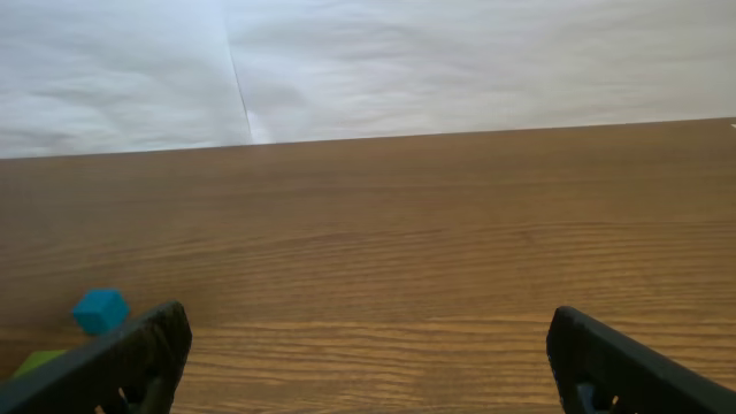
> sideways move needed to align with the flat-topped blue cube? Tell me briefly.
Maybe 9.1 in to the left.
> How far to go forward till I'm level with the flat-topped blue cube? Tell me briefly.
That'd be 5.1 in.
